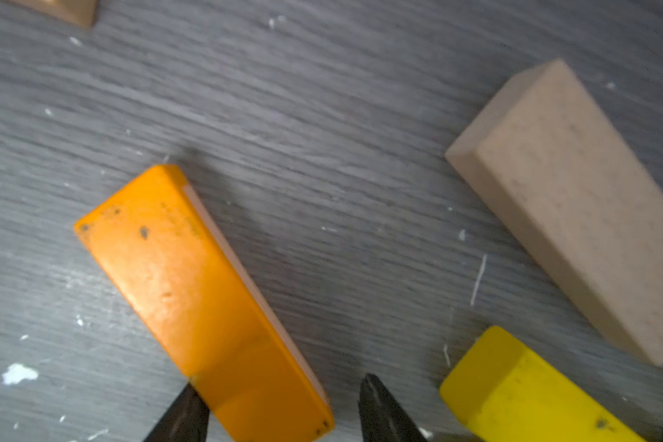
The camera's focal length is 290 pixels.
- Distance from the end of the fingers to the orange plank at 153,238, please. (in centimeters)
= 6.3
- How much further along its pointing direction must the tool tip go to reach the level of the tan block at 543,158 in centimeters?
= 1.0
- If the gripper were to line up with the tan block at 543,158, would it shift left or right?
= right
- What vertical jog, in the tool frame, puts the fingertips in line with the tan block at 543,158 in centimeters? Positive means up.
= 6.9
